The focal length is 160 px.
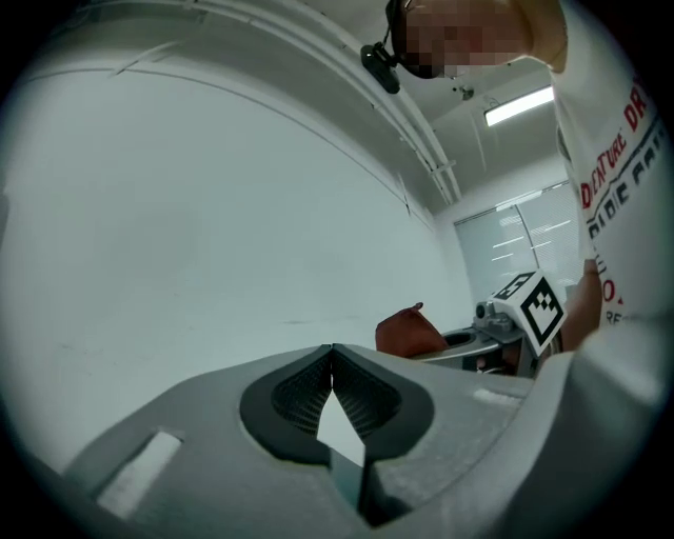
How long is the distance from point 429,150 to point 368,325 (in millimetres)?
2136

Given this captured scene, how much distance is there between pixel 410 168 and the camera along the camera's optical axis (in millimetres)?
2306

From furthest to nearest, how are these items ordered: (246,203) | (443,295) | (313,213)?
(443,295), (313,213), (246,203)

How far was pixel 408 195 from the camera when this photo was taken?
178.1 cm

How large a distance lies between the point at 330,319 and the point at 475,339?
0.495 metres

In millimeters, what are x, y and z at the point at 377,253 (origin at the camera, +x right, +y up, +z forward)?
(245, 86, 913)

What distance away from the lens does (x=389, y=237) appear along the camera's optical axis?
1.072 metres

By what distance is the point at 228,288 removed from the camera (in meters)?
0.387

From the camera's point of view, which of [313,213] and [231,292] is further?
[313,213]

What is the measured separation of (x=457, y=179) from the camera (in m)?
2.306

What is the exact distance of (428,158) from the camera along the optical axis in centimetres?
153.2

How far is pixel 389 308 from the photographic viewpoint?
855 mm

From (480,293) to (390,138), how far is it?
2703 mm

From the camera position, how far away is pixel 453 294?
2128mm

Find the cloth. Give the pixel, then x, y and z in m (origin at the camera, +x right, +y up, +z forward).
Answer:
(410, 333), at (0.086, -0.077, 0.167)

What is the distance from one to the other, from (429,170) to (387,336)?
2.336 metres

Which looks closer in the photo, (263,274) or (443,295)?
(263,274)

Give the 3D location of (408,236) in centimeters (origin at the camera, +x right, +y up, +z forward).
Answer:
(64.9, 28.3, 134.3)
